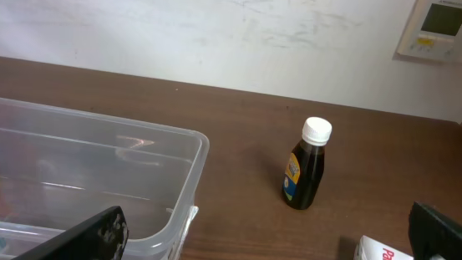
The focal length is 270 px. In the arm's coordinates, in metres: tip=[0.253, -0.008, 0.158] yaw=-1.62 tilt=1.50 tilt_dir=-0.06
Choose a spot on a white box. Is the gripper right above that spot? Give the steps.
White box: at (385, 259)
Spot straight below the gripper: below the image
Offset right in the image ≈ 0.145 m
Offset up in the image ≈ 0.096 m
Image right, in the arm's axes = (cos(yaw), sin(yaw)) = (cos(-1.62), sin(-1.62)) = (-0.049, -0.999)
Image up, in the arm's axes = (-sin(yaw), cos(yaw)) = (0.999, -0.049)
Move = offset right × image right + offset up × image up = 0.145 × (-0.049, -0.999) + 0.096 × (0.999, -0.049) = (0.089, -0.150) m
Goal = tip + move = (0.253, -0.008) + (0.089, -0.150) = (0.342, -0.158) m
Distance to move = √(0.089² + (-0.150)²) = 0.174 m
Lined up (within 0.02 m)? 0.174 ≥ 0.02, so no
